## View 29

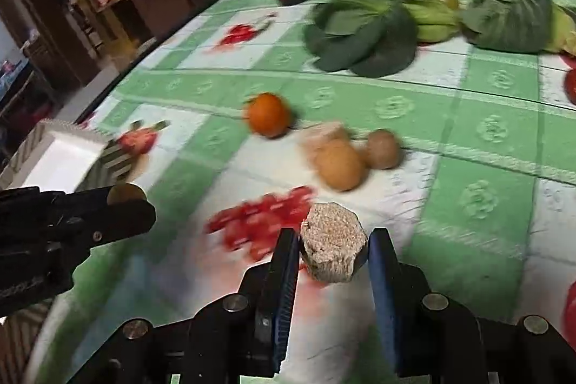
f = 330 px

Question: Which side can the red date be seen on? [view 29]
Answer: right

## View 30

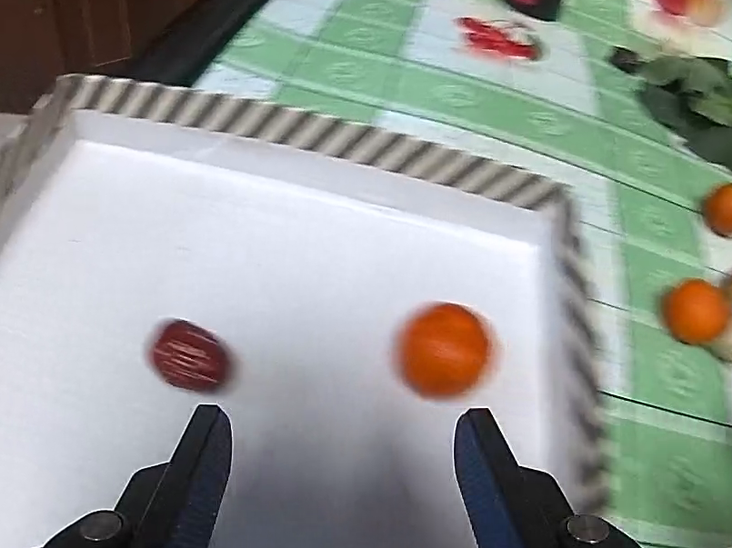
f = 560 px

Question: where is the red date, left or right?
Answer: left

